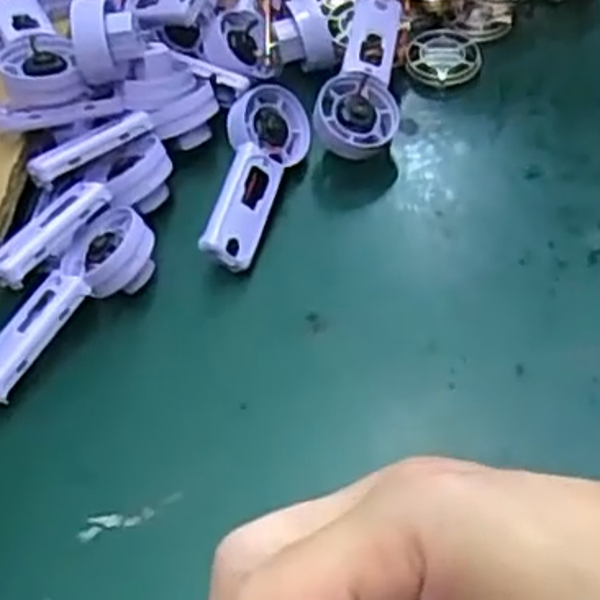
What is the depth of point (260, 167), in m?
0.416
